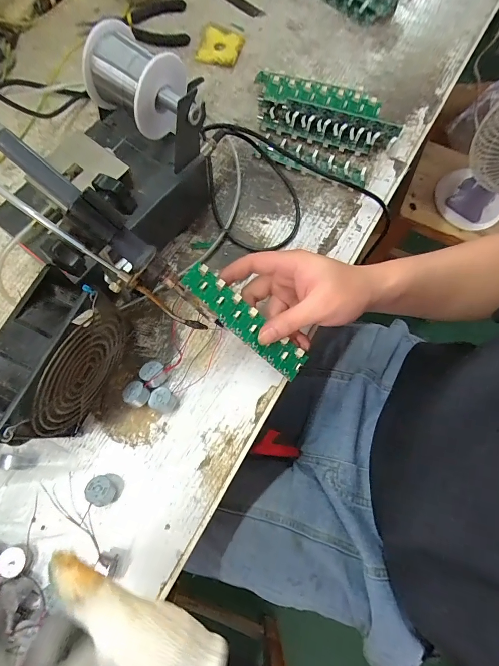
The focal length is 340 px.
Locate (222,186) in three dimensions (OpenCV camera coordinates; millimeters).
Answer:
(-33, -173, 413)

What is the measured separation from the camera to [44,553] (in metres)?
0.284

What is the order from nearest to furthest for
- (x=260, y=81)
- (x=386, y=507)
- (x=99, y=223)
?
(x=99, y=223), (x=386, y=507), (x=260, y=81)

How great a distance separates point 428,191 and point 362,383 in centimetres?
56.3

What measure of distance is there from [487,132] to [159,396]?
0.660 metres

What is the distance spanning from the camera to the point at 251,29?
18.86 inches

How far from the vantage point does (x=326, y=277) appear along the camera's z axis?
305 mm

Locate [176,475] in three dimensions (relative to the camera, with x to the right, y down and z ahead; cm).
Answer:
(-7.0, 13.6, 31.1)

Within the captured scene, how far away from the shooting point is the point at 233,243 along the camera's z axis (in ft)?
1.273

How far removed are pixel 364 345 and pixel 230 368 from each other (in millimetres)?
230

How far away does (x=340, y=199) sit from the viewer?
1.359 feet

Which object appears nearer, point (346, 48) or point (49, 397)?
point (49, 397)

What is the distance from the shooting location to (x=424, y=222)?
767mm

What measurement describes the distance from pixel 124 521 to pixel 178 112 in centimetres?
36.3

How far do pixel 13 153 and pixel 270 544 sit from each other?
1.382ft

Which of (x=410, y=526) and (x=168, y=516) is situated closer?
(x=168, y=516)

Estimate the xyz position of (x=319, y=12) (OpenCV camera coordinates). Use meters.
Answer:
(0.092, -0.428, 0.486)

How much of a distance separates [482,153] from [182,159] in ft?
1.816

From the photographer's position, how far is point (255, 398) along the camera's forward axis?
0.339 meters

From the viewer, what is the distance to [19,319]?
0.749 feet

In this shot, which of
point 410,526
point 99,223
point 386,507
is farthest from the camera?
point 386,507

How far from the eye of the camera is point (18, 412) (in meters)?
0.221

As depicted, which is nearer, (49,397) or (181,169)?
(49,397)
